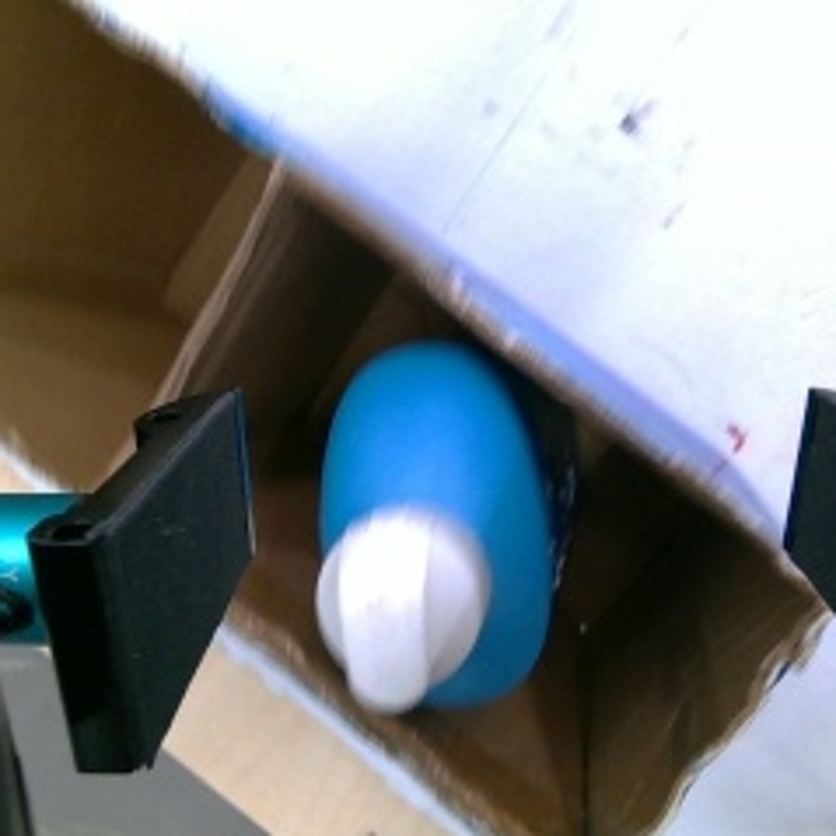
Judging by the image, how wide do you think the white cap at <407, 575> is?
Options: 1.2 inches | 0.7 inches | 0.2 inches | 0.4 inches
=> 1.2 inches
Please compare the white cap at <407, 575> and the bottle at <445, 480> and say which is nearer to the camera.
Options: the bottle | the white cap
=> the white cap
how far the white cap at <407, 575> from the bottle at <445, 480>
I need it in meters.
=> 0.026 meters
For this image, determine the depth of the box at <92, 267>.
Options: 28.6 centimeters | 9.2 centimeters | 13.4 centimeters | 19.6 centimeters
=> 28.6 centimeters
